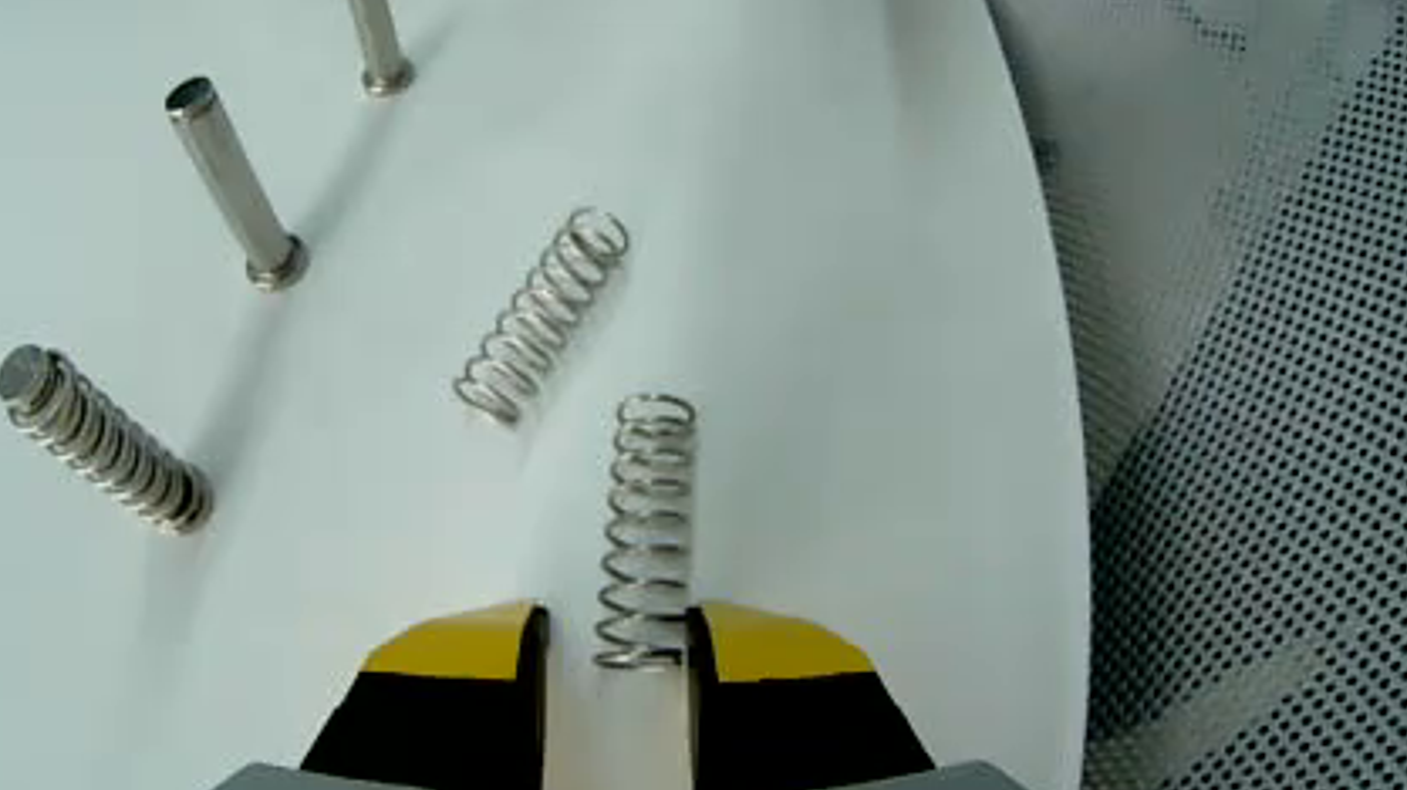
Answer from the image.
The spring — how wide is it in reality?
1.7 cm
Measure how far the spring located at (646, 508) and the loaded pin located at (106, 443) are from each other.
10.3 cm
Where along the depth axis is the spring, counting from the camera?
13.3 cm
